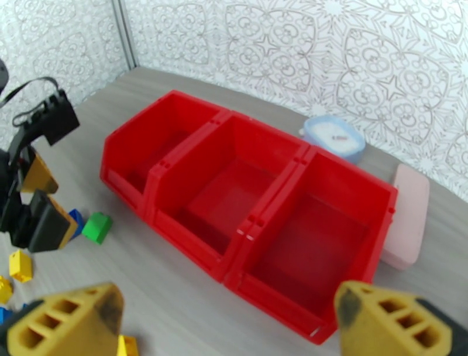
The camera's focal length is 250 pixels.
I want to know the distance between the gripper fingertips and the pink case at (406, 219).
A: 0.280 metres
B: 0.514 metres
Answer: A
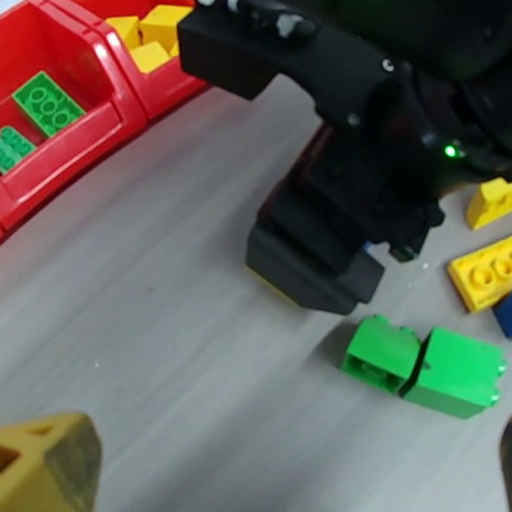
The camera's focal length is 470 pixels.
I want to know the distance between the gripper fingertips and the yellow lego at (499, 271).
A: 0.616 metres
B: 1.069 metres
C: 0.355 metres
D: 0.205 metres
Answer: D
